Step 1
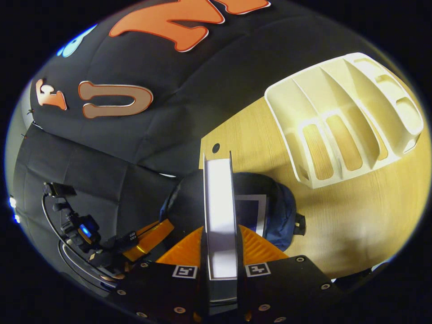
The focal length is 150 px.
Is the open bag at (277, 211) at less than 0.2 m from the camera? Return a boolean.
False
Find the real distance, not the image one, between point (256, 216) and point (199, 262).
0.308 m.
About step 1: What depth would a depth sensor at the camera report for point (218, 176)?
0.159 m.
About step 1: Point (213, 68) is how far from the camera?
0.375 m.
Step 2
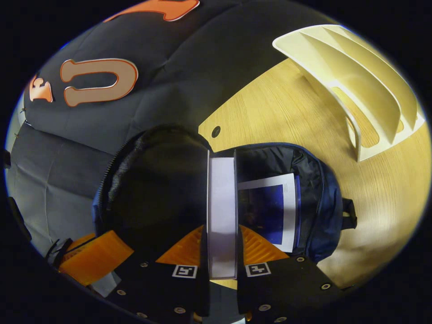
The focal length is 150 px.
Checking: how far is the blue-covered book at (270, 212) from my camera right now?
0.240 m.
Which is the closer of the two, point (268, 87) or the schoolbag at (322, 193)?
The schoolbag at (322, 193).
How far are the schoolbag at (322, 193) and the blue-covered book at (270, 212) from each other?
0.103 m.
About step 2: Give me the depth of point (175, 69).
0.362 m.
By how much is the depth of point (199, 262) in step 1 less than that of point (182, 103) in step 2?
0.456 m.
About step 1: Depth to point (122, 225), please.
0.647 m.
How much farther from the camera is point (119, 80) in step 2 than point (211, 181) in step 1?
0.165 m.
